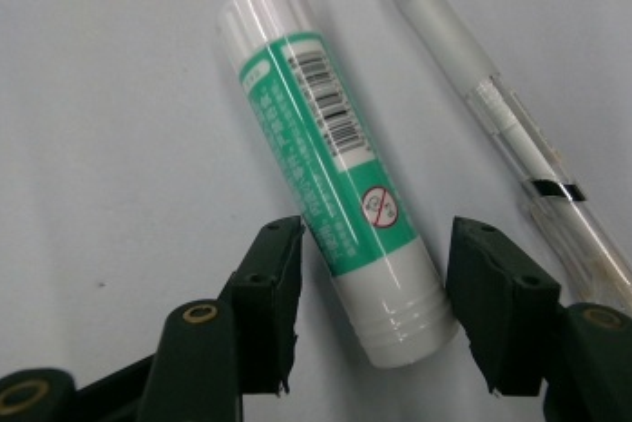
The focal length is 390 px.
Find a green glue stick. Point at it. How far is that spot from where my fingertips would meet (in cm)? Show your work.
Where the fingertips would meet: pixel (367, 247), depth ≈ 11.2 cm
Green glue stick: pixel (337, 171), depth ≈ 9.1 cm
Forward = object depth - fingertip depth = 9.1 - 11.2 = -2.1 cm
Right of the fingertips ≈ -0.8 cm
Down from the fingertips ≈ -1.9 cm
Distance = √(forward² + right² + down²) = √((-2.1)² + (-0.8)² + (-1.9)²) = 2.9 cm
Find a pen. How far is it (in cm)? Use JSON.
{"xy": [533, 171], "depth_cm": 10.6}
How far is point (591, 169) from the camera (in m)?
0.111
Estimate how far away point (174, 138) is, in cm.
11.1
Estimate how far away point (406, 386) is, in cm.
11.1
